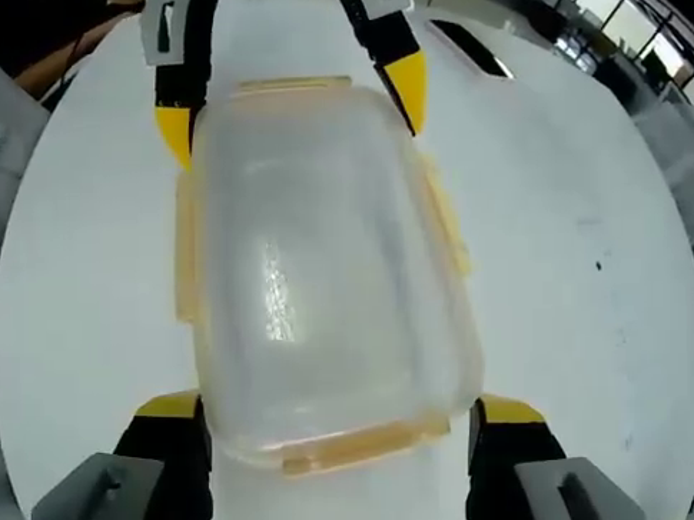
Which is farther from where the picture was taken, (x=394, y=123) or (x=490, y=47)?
(x=490, y=47)

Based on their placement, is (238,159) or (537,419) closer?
(537,419)

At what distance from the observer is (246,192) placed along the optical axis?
134 mm

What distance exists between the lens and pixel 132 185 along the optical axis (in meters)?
0.18

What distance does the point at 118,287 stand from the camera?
153 millimetres

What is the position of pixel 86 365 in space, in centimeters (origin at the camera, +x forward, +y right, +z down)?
(13.2, -16.6, 6.7)

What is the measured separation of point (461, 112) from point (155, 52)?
0.27 metres

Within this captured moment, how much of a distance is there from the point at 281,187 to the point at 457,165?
16.6cm

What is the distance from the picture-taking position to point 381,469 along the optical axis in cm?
14.7

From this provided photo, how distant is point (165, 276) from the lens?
0.16 metres

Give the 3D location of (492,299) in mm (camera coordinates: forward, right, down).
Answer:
(199, 105, 28)

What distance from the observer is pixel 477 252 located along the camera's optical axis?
20.9 cm

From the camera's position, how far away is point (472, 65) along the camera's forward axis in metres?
0.31

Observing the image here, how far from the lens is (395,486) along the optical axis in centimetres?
14.4

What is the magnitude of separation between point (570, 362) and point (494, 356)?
9.0cm

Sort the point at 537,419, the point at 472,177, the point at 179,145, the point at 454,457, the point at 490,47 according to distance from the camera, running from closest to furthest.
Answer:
1. the point at 537,419
2. the point at 179,145
3. the point at 454,457
4. the point at 472,177
5. the point at 490,47

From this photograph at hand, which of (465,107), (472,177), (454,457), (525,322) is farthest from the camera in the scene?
(465,107)

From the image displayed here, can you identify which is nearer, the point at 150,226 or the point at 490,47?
the point at 150,226

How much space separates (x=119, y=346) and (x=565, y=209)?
0.40 metres

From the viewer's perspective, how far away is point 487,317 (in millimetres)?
193

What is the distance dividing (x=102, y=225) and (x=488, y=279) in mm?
283

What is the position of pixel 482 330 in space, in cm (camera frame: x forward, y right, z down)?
(18.9, 9.3, 4.8)

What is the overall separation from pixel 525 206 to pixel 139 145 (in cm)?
33.6
